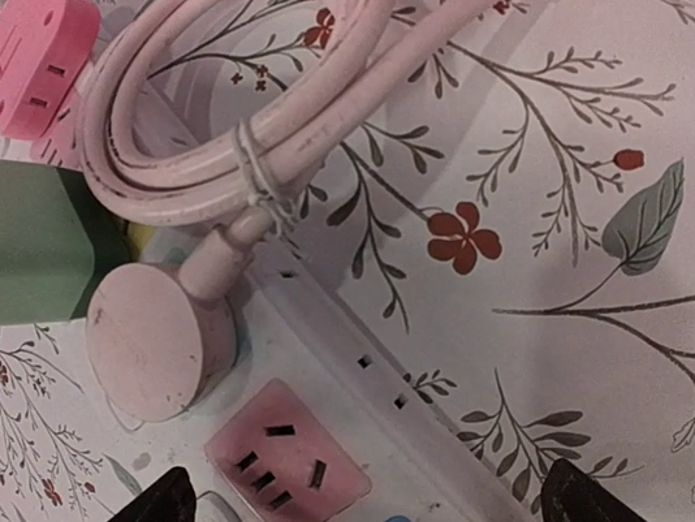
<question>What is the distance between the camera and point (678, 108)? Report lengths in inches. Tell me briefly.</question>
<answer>3.5 inches from the camera.</answer>
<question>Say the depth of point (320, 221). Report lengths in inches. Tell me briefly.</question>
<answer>Estimated at 5.0 inches.</answer>
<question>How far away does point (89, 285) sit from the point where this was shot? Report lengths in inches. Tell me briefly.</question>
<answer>I'd estimate 3.9 inches.</answer>
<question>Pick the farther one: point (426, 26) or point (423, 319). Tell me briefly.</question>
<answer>Looks like point (423, 319).</answer>
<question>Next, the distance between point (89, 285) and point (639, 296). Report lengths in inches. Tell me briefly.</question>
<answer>Close to 5.5 inches.</answer>
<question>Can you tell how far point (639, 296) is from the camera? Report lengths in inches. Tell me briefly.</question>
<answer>Close to 3.7 inches.</answer>
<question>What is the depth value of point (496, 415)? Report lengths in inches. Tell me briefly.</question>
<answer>It's about 4.3 inches away.</answer>
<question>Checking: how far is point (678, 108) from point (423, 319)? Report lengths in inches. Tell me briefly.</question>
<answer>Looks like 3.6 inches.</answer>
